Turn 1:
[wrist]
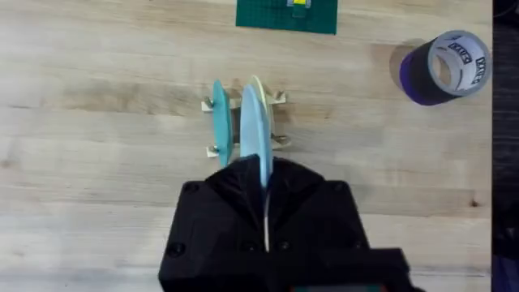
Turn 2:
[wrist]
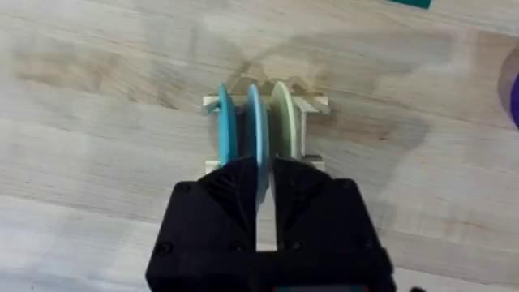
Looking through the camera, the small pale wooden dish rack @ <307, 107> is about thirty centimetres away.
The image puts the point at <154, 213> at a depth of thirty-four centimetres.
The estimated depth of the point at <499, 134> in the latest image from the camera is thirty-two centimetres.
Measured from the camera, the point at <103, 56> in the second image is thirty-one centimetres away.
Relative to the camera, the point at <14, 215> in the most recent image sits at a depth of thirty-five centimetres.
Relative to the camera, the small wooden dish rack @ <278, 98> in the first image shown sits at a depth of forty-five centimetres.
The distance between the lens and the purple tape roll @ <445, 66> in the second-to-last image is forty-eight centimetres.
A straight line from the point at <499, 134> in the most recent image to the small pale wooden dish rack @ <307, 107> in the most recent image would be twenty-one centimetres long.
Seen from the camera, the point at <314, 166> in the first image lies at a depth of forty-six centimetres.
